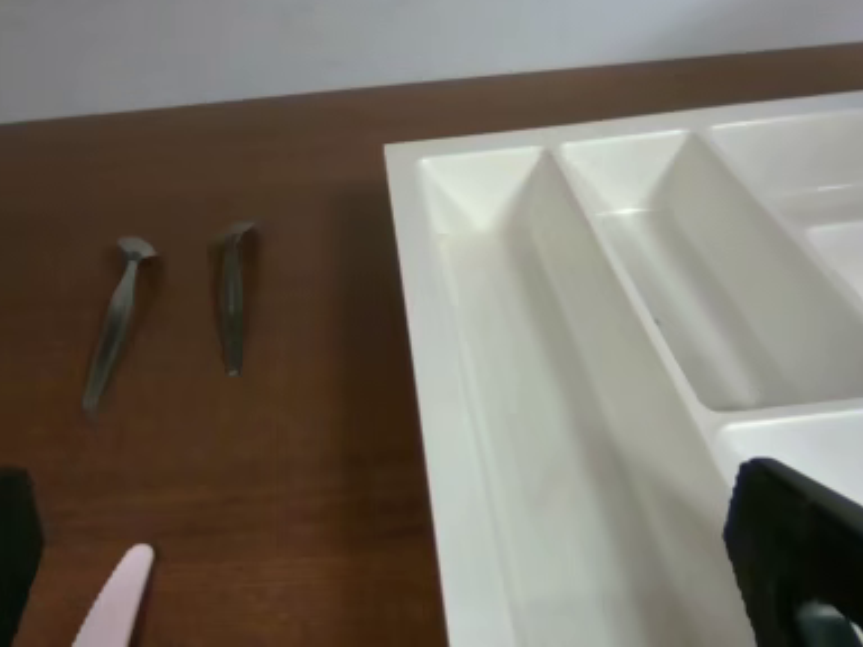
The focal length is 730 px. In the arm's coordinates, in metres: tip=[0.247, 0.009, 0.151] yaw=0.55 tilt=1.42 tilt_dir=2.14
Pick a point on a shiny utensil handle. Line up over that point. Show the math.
Shiny utensil handle: at (120, 311)
Where the gripper would land: below the picture
Offset right in the picture: about -0.162 m
Offset up in the picture: about 0.245 m
Picture right, in the arm's axes = (cos(yaw), sin(yaw)) = (cos(0.55), sin(0.55)) = (0.853, 0.523)
Picture up, in the arm's axes = (-sin(yaw), cos(yaw)) = (-0.523, 0.853)
Move = offset right * picture right + offset up * picture up = -0.162 * (0.853, 0.523) + 0.245 * (-0.523, 0.853) = (-0.266, 0.124) m
Target = tip + move = (0.247, 0.009) + (-0.266, 0.124) = (-0.019, 0.133) m
Distance to move = sqrt((-0.266)^2 + 0.124^2) = 0.293 m
Lined up before moving (within 0.02 m)? 0.293 >= 0.02, so no
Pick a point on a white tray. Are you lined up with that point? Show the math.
White tray: at (787, 279)
Where the gripper would land: below the picture
Offset right in the picture: about 0.165 m
Offset up in the picture: about 0.198 m
Picture right, in the arm's axes = (cos(yaw), sin(yaw)) = (cos(0.55), sin(0.55)) = (0.853, 0.523)
Picture up, in the arm's axes = (-sin(yaw), cos(yaw)) = (-0.523, 0.853)
Move = offset right * picture right + offset up * picture up = 0.165 * (0.853, 0.523) + 0.198 * (-0.523, 0.853) = (0.037, 0.255) m
Target = tip + move = (0.247, 0.009) + (0.037, 0.255) = (0.284, 0.264) m
Distance to move = sqrt(0.037^2 + 0.255^2) = 0.258 m
Lined up (within 0.02 m)? 0.258 >= 0.02, so no
